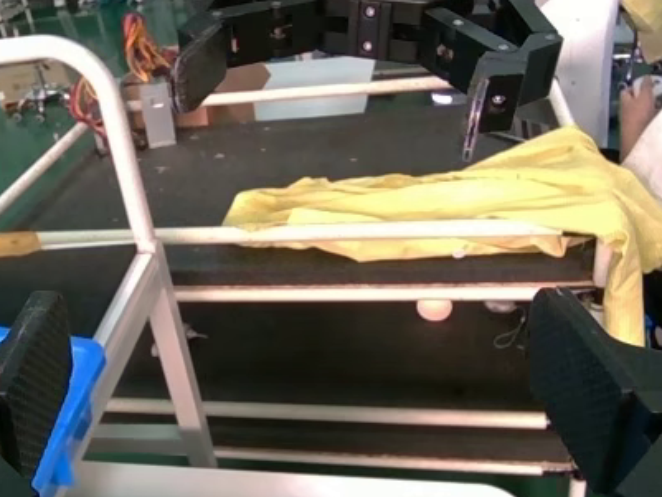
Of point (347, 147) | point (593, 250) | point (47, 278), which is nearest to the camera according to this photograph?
point (47, 278)

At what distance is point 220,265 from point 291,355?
1.136ft

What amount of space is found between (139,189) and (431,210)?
1.834ft

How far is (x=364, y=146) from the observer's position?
5.145 ft

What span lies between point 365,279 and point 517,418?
0.42 m

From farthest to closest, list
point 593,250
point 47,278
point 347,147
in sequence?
point 347,147 > point 593,250 > point 47,278

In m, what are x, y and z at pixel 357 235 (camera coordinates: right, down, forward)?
(0.038, -0.020, 1.145)

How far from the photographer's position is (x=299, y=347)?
146.3 centimetres

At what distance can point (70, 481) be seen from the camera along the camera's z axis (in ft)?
1.62

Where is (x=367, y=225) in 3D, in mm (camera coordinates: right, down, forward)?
(54, -35, 1153)

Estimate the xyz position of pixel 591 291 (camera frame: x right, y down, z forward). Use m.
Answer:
(0.380, 0.065, 1.101)

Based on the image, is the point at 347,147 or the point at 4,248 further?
the point at 347,147

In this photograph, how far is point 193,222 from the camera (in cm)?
131.2

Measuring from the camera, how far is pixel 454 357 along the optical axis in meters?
1.45

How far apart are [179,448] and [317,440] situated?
0.39 meters

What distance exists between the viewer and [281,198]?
1282mm

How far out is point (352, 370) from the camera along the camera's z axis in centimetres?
142.4

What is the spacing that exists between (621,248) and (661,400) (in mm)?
1012

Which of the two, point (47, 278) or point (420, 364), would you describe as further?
point (420, 364)

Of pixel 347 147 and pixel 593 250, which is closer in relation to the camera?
pixel 593 250

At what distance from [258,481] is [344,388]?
0.63 m

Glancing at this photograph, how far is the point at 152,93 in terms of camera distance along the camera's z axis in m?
1.66

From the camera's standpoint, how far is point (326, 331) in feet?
4.88
